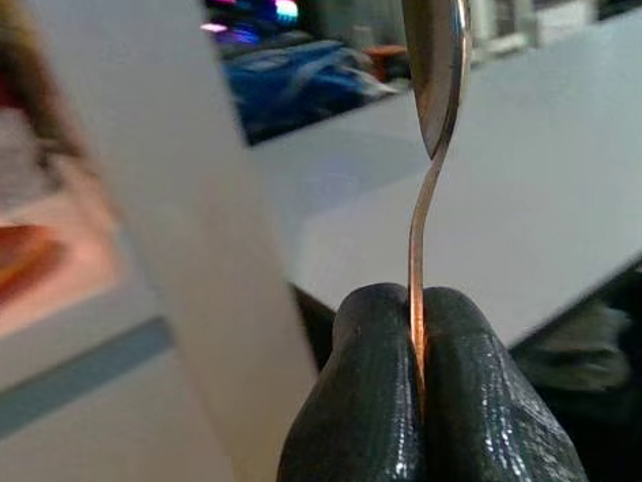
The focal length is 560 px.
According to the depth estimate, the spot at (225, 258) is 38.0 centimeters from the camera.
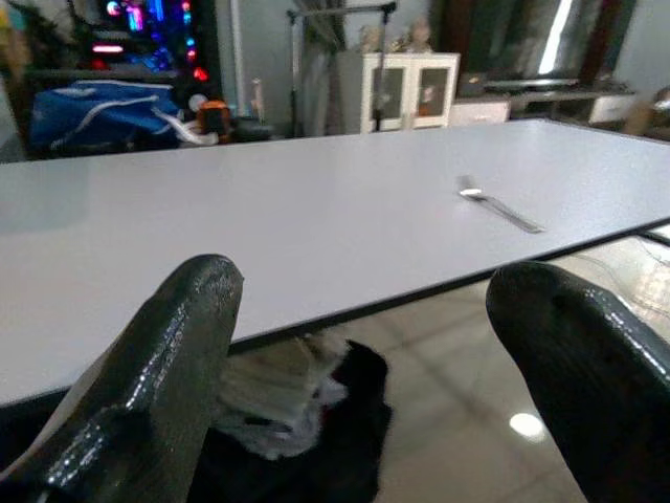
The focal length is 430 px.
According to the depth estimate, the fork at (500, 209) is 57.7 centimeters from the camera.
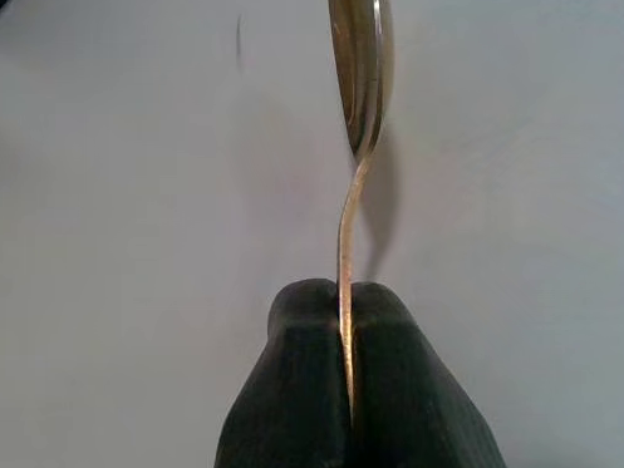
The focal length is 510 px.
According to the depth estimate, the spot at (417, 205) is 11.0 centimeters from the camera.
